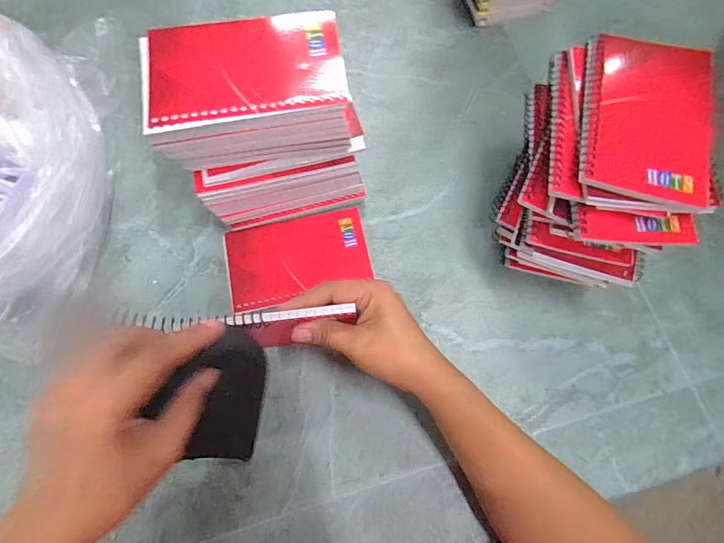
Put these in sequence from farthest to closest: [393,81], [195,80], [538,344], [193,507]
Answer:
[393,81], [538,344], [193,507], [195,80]

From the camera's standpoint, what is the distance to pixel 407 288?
37.5 cm

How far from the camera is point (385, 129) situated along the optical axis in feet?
1.419

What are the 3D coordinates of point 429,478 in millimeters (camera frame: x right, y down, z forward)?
(55, 168, 327)

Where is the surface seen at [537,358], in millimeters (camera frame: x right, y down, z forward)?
(156, 77, 357)

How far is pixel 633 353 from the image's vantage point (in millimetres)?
355

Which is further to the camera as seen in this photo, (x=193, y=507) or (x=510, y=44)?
(x=510, y=44)

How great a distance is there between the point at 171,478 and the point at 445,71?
488 millimetres

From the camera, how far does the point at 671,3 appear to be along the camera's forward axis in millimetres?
527

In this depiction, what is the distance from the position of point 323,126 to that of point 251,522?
1.013 ft

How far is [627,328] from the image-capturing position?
0.363 metres

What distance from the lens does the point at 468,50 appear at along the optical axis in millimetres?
469

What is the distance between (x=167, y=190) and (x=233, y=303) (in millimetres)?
143

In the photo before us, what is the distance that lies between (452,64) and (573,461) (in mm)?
423

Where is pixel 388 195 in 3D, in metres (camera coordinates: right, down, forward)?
(0.027, -0.078, 0.408)

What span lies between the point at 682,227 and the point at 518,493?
21.5 centimetres

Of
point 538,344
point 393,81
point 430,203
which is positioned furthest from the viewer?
point 393,81

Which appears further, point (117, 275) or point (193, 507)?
point (117, 275)

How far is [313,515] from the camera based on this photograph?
12.55 inches

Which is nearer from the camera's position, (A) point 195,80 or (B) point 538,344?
(A) point 195,80

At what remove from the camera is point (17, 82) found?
13.20 inches

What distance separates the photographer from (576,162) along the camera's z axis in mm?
269

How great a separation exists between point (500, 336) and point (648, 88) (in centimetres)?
22.0
